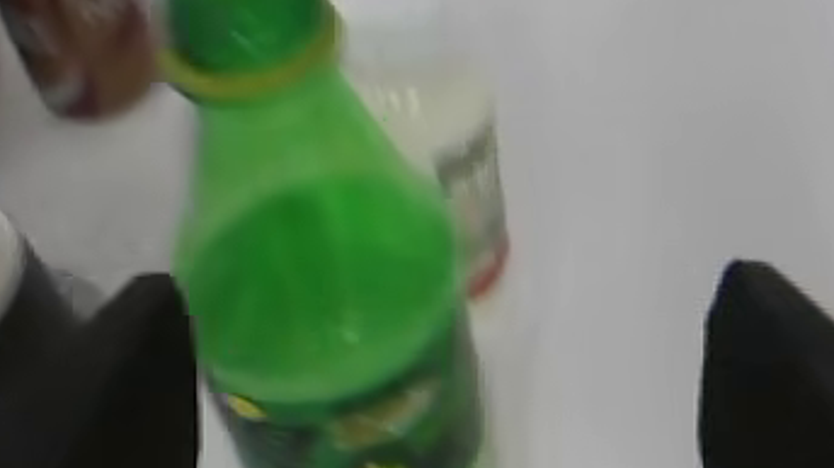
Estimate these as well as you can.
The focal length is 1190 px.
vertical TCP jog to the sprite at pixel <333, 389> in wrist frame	40 millimeters down
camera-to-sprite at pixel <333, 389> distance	181 millimeters
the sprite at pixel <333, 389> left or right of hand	left
